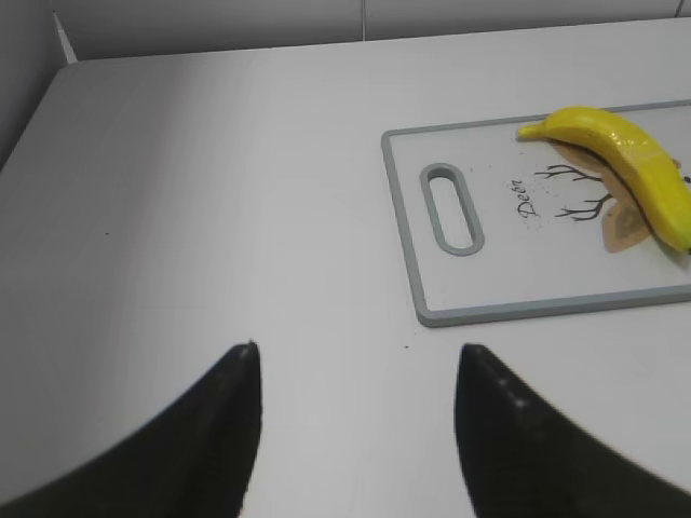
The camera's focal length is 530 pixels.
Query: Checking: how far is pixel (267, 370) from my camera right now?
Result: 37.8 centimeters
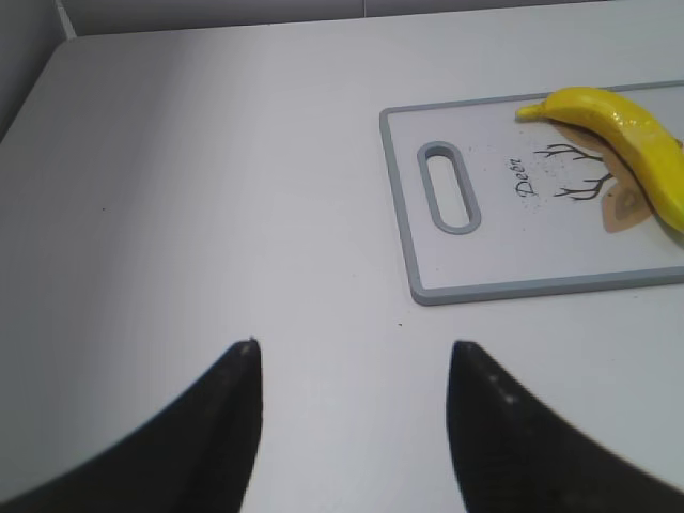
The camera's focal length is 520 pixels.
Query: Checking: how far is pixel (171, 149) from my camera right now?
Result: 51.3 centimeters
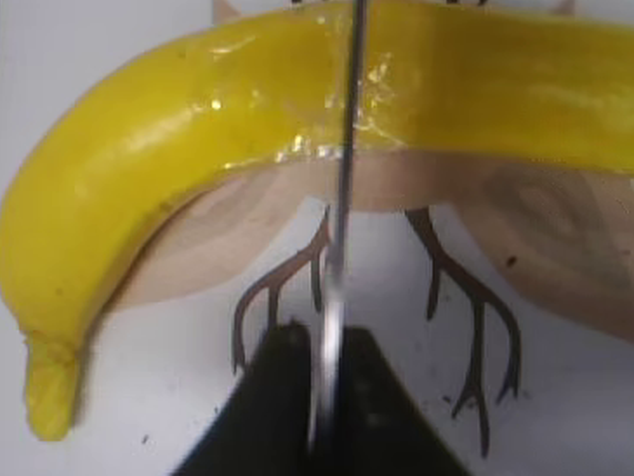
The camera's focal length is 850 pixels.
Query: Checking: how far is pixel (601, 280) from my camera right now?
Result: 20.1 centimeters
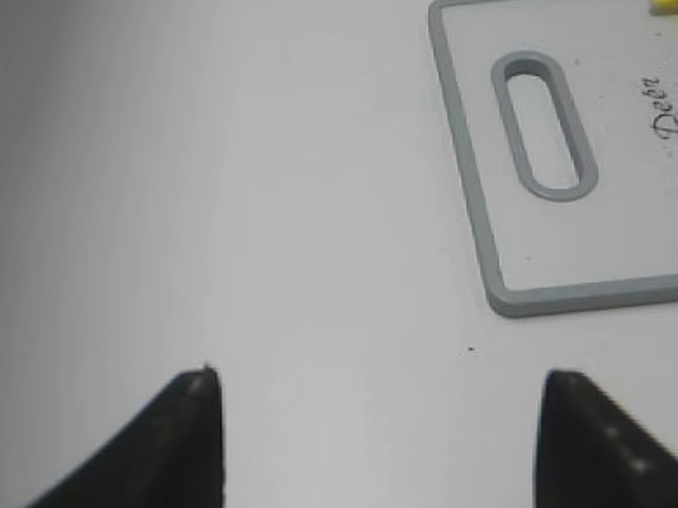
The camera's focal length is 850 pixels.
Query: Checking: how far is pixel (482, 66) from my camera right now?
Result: 47.8 centimeters
